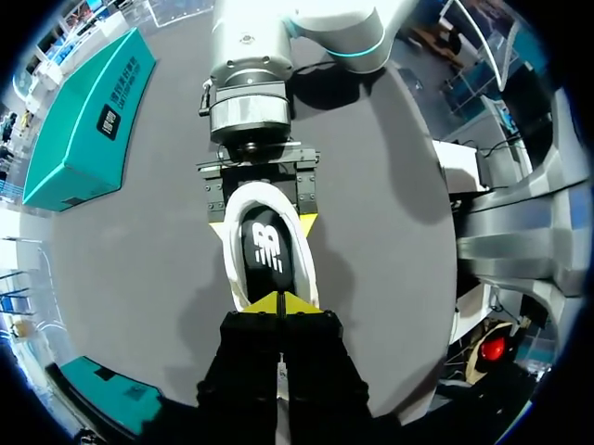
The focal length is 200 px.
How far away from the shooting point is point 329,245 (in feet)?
0.879

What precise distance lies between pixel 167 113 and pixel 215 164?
8.59 inches

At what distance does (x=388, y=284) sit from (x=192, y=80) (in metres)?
0.522

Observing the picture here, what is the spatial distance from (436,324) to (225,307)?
38.5 cm

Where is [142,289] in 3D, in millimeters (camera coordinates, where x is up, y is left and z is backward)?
(-109, 240, -237)

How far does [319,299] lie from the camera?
10.17 inches

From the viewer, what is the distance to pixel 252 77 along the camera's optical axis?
6.11 inches

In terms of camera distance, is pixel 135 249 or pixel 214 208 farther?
pixel 135 249

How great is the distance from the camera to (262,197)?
0.155 m

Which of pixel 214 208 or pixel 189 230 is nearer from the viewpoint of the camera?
pixel 214 208

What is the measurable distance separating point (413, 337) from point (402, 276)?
131 mm

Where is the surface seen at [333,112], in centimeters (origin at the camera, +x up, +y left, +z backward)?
(18.8, -7.3, -29.4)

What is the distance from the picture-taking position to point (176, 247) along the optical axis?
0.251 m

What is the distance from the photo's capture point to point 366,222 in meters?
0.276

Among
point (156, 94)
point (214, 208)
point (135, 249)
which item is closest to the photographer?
point (214, 208)

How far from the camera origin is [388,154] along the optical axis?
0.293 meters

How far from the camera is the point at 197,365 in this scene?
22.9cm

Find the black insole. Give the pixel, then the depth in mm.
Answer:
[266, 248], 223 mm
